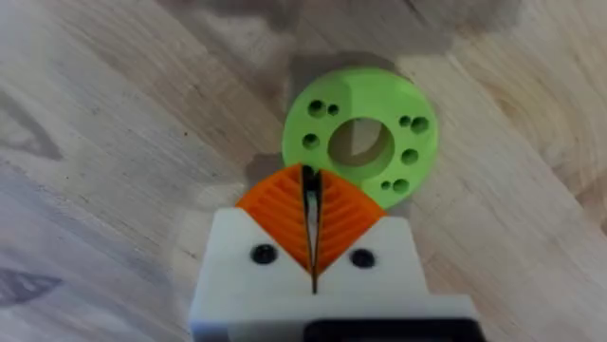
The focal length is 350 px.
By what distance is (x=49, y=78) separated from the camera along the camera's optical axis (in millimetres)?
195

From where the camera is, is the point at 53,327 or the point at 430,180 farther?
the point at 53,327

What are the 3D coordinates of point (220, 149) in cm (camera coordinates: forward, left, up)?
(21.5, 5.4, 1.0)

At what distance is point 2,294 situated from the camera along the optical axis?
0.808 ft

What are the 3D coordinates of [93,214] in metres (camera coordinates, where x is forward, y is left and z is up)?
(0.227, 0.140, -0.031)

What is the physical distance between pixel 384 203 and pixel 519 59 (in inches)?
4.57

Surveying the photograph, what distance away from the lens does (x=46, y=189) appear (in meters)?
0.22

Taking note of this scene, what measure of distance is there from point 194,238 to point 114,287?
0.07 meters

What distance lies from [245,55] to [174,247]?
13.8 centimetres

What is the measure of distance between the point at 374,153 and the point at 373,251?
0.08 m

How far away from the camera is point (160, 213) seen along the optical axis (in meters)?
0.23

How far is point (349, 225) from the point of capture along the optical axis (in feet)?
0.52

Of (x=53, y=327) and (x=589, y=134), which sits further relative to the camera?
(x=53, y=327)

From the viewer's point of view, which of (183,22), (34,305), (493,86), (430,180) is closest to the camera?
(183,22)

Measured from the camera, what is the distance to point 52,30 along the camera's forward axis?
0.612ft

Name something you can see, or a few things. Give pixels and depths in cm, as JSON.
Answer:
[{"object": "lime-green disc", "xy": [360, 142], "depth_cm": 21.3}]

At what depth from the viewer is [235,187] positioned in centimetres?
22.4

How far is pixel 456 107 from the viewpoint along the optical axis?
21.2 cm
